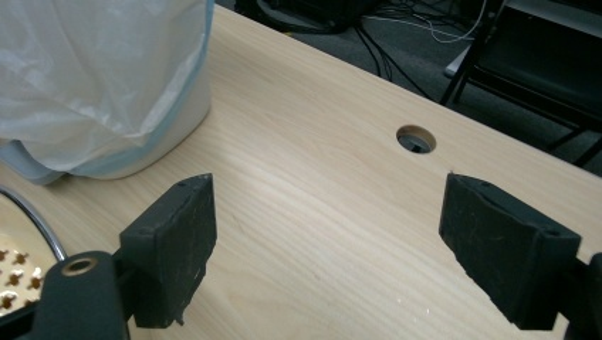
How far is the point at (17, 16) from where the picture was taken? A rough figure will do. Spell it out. One hundred seventy-one millimetres.
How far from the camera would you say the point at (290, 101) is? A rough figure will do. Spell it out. Four hundred nine millimetres.
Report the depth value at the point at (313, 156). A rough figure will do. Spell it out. Three hundred fifty-two millimetres.
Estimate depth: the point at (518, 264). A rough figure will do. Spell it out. Sixty-eight millimetres.
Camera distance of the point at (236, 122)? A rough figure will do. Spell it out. Three hundred seventy-eight millimetres.
